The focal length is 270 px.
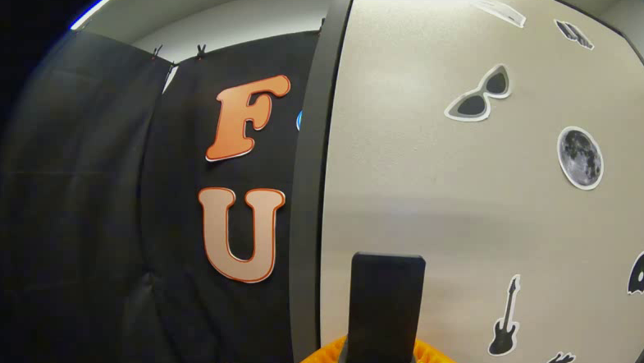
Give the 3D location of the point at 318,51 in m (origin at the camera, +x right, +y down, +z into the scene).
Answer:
(-0.007, -0.099, 0.158)

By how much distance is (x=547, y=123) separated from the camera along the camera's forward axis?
0.11 meters

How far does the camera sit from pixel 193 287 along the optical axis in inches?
28.18

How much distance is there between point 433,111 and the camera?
13.3 centimetres

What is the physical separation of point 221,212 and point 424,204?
68.2 cm

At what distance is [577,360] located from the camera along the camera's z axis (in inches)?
3.05

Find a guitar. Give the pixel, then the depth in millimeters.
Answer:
(504, 325), 103 millimeters

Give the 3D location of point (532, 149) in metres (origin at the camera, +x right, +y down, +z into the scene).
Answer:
(0.113, -0.027, 0.115)

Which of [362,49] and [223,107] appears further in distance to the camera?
[223,107]

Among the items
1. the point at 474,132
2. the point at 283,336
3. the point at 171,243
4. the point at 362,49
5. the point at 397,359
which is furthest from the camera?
the point at 171,243

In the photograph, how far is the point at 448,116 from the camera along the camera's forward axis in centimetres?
13.1

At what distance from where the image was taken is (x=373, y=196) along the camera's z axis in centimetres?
13.5

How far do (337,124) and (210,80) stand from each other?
3.048ft

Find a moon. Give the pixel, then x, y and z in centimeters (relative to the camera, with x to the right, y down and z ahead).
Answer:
[580,158], at (15.0, -2.7, 10.5)

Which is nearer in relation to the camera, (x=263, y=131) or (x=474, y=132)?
(x=474, y=132)

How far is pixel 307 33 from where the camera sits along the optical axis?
0.82 m

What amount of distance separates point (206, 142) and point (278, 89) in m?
0.28

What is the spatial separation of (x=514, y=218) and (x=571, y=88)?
0.12m

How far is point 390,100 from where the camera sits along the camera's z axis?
14.0 cm

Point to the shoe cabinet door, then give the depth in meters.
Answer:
(496, 209), 0.117 meters
